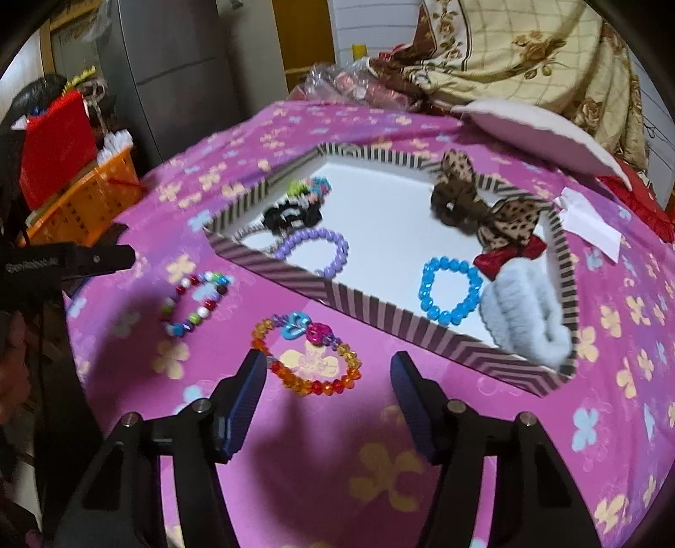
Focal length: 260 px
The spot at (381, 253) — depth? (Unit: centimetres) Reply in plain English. The camera sees the spot at (381, 253) at a depth of 22.9 centimetres.
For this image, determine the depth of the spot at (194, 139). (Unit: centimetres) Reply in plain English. The spot at (194, 139) lies at roughly 103.9 centimetres from the camera.
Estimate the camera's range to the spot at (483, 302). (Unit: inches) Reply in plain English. Looking through the camera, the spot at (483, 302) is about 6.6 inches away.
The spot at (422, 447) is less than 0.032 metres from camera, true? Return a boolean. False
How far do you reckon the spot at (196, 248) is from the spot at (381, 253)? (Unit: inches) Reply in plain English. distance from the spot at (196, 248) to the spot at (381, 253) is roughly 8.1 inches
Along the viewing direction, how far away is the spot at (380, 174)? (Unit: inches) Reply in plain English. The range from the camera to the spot at (380, 174) is 12.8 inches.
